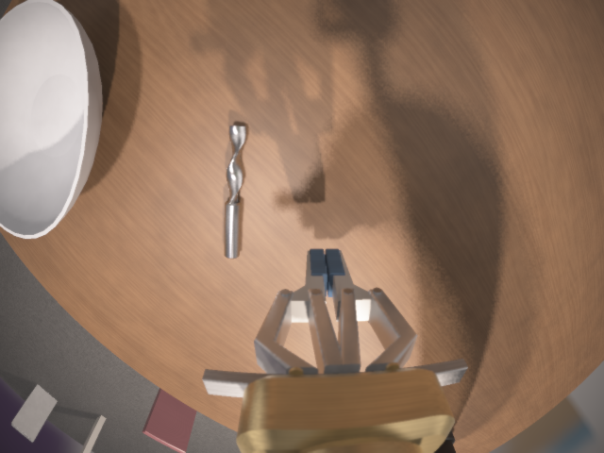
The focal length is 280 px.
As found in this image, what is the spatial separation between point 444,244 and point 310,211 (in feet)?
0.395

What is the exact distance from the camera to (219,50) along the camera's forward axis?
6.49 inches

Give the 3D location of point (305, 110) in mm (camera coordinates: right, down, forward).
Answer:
(2, -79, 183)

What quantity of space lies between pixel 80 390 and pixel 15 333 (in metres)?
0.773

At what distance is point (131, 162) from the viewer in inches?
7.52

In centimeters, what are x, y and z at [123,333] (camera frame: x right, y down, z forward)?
(-19.7, 11.8, 25.5)

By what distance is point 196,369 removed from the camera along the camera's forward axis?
27.2cm

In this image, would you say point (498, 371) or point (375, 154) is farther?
point (498, 371)

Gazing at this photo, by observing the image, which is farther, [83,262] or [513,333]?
[513,333]

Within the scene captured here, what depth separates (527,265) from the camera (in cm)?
23.5

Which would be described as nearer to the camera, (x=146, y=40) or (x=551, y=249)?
(x=146, y=40)

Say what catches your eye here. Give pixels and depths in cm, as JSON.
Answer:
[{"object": "bowl", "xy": [45, 115], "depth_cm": 16.5}]

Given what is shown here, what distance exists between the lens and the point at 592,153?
18.9 cm

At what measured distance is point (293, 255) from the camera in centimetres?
22.2

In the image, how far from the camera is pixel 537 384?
33.6 cm

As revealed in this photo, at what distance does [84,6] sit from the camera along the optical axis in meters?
0.137

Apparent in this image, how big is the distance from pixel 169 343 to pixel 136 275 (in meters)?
0.085

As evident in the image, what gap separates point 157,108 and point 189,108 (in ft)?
0.086
